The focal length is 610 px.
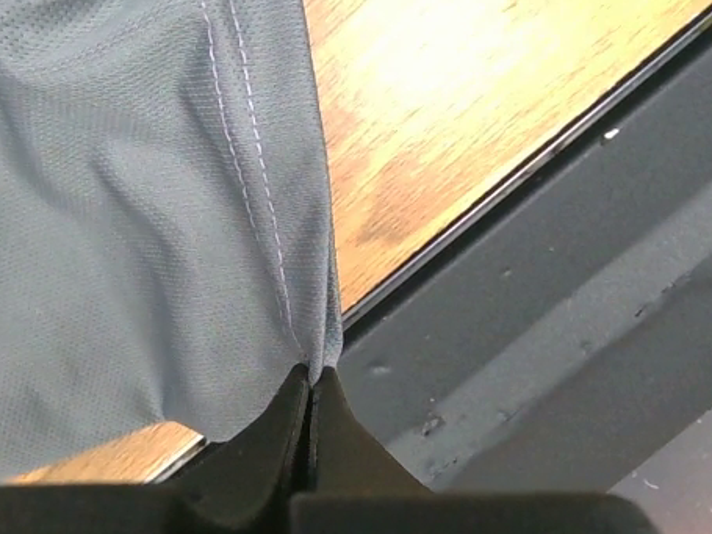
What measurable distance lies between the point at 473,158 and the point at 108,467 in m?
0.147

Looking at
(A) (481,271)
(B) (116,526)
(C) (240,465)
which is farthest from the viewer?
(A) (481,271)

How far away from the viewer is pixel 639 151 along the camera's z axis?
0.198 metres

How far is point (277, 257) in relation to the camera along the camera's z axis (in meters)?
0.169

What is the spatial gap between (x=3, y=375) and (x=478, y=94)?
0.156 metres

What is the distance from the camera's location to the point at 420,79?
173mm

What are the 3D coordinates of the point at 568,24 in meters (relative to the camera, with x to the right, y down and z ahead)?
(0.060, -0.069, 0.179)

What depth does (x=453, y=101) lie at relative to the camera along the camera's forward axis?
6.97 inches

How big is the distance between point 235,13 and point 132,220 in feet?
0.191

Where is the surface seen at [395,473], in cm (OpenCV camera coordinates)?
(0.5, 2.9, 8.4)

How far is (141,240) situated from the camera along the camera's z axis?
6.43 inches

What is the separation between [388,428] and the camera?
0.679ft

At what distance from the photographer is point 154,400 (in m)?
0.180

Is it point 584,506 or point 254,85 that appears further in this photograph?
point 254,85

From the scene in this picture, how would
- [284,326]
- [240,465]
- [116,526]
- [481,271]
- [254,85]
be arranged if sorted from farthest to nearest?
[481,271], [284,326], [254,85], [240,465], [116,526]

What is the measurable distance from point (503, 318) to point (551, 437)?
2.17 inches

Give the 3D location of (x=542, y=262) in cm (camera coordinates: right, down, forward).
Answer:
(6.1, -0.1, 20.2)

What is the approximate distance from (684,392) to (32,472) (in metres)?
0.231

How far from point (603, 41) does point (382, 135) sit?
0.071 meters

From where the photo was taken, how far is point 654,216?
207 mm

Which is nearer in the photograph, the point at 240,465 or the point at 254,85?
the point at 240,465

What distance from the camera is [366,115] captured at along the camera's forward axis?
17.2 centimetres

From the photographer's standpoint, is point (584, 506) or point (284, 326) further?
point (284, 326)
